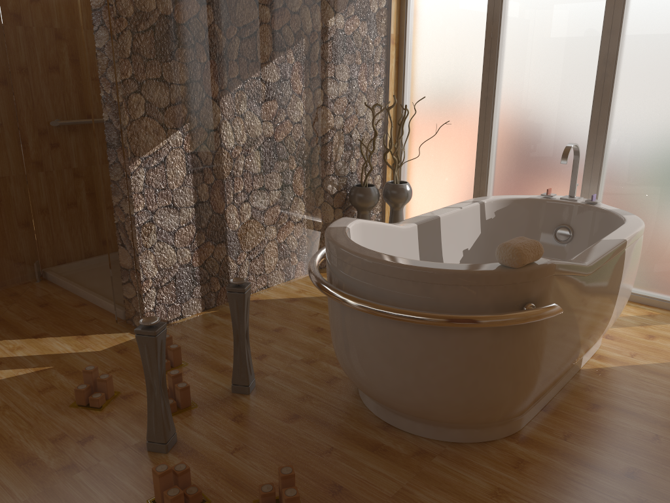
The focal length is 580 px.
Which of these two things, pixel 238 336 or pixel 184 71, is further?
pixel 184 71

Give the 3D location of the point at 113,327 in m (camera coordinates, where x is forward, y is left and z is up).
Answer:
(2.96, 1.13, -0.39)

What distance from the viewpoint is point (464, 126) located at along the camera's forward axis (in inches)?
150

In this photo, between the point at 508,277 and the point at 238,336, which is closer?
the point at 508,277

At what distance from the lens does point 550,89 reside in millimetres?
3404

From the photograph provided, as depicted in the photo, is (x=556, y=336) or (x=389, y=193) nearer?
(x=556, y=336)

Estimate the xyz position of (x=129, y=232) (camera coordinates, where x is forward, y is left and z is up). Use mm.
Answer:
(2718, 964, 87)

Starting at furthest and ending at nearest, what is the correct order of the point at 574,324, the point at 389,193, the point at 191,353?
the point at 389,193 > the point at 191,353 > the point at 574,324

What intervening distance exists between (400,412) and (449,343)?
401 mm

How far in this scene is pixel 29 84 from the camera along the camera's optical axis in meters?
3.40

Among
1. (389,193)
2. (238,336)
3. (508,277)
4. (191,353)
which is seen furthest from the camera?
(389,193)

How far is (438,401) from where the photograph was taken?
74.4 inches

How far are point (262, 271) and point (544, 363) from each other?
1.85 metres

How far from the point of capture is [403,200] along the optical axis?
3830mm

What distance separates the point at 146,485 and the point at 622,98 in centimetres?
299

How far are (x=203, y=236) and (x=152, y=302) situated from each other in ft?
1.38

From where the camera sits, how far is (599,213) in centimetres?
296

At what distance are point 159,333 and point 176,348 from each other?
0.70 m

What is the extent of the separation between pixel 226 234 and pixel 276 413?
1.21 meters

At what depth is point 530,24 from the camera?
11.1ft

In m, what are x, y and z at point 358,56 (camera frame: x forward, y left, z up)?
(3.67, -0.15, 1.23)

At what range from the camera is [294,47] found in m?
3.24

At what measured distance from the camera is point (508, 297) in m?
1.75
